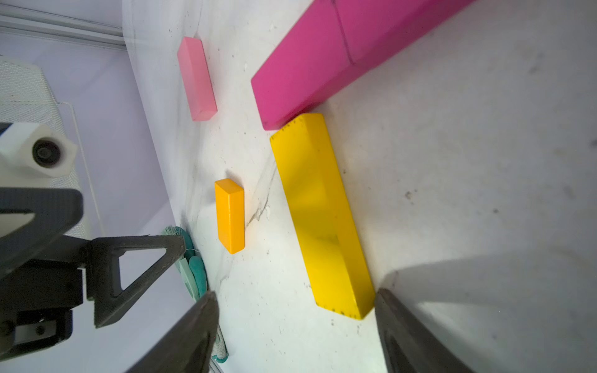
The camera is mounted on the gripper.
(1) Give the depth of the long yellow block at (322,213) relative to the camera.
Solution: 0.100 metres.
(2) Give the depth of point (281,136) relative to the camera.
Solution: 0.111 metres.
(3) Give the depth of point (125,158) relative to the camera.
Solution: 0.481 metres.
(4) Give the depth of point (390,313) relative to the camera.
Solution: 0.080 metres.
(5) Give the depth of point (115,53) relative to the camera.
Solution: 0.507 metres.
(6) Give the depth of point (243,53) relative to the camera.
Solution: 0.144 metres.
